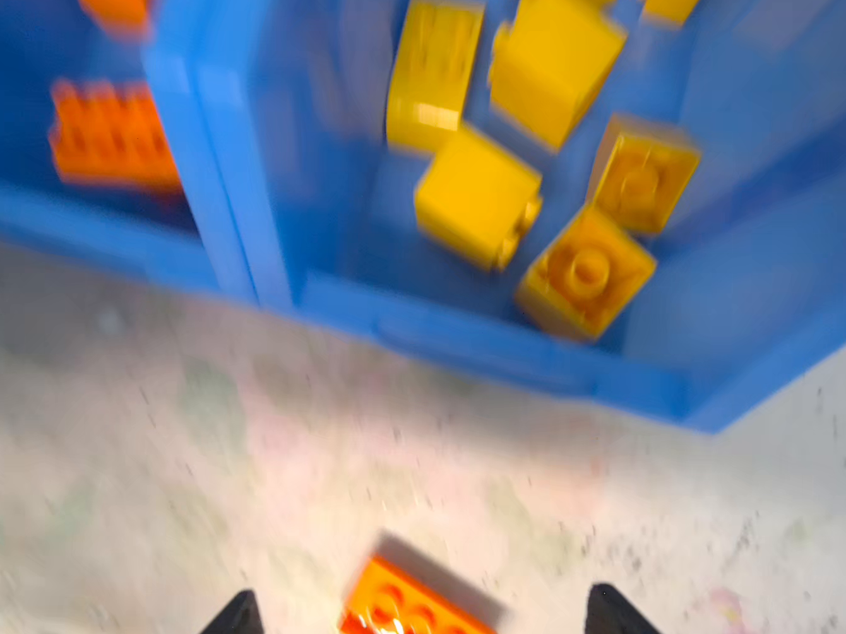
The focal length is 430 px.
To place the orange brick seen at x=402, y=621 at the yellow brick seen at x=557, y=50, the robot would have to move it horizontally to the right in the image.
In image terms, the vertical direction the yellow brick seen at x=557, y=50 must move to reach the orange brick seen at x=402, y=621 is down.
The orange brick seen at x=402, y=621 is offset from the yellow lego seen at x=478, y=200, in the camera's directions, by 0.030 m left, 0.163 m down and 0.015 m forward.
